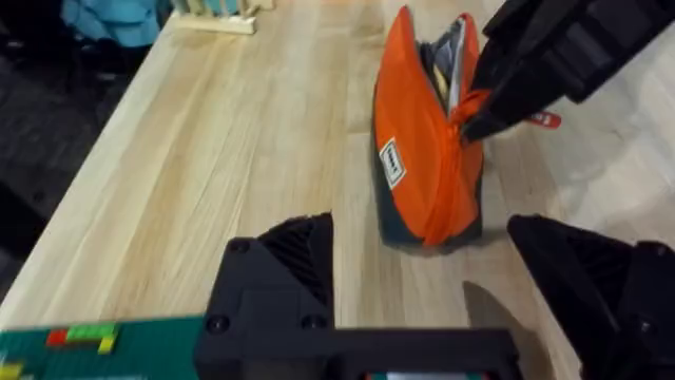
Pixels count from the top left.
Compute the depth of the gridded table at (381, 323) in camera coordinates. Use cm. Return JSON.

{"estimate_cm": null}

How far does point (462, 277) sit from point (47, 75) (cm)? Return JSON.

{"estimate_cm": 265.8}

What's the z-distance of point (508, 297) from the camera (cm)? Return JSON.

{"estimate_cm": 27.5}

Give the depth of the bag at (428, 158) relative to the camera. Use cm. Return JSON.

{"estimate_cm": 25.8}

